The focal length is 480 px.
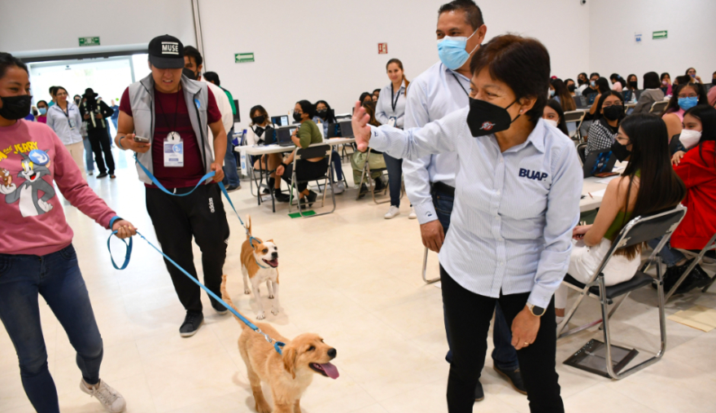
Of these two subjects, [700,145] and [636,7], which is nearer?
[700,145]

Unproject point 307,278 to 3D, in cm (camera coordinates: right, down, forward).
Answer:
(-40, 57, 379)

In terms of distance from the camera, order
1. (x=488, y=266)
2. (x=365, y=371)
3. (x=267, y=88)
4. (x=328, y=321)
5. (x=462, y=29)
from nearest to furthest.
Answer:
(x=488, y=266) < (x=462, y=29) < (x=365, y=371) < (x=328, y=321) < (x=267, y=88)

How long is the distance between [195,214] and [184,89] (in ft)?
2.39

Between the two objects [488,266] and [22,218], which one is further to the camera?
[22,218]

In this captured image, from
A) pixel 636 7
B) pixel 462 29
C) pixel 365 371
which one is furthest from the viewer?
pixel 636 7

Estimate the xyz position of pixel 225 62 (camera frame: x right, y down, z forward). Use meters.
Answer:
(-2.91, -3.17, 10.48)

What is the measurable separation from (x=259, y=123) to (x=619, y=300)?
565cm

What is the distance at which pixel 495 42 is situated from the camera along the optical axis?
1.24 m

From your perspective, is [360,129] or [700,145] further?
[700,145]

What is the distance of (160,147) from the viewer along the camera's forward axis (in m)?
2.71

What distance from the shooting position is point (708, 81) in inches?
507

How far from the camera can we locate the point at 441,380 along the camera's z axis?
234 cm

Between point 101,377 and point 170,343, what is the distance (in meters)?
0.43

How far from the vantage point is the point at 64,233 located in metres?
1.83

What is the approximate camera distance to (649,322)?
2783 mm

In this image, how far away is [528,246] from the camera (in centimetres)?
135

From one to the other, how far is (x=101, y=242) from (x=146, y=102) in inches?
124

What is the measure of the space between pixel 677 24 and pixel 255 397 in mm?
15023

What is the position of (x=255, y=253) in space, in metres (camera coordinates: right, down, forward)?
(-0.66, 0.30, 3.07)

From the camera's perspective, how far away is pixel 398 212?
555 centimetres

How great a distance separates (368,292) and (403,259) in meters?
0.74

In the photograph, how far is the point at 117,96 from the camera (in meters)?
13.4
